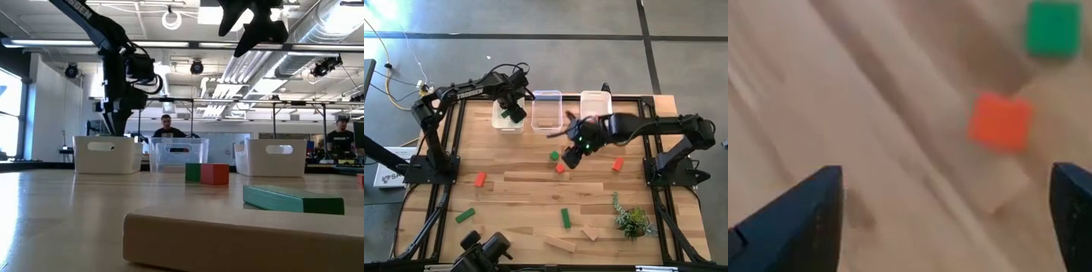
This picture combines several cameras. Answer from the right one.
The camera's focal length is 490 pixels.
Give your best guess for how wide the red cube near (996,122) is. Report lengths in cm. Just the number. 3.5
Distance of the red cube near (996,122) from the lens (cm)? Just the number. 28.8
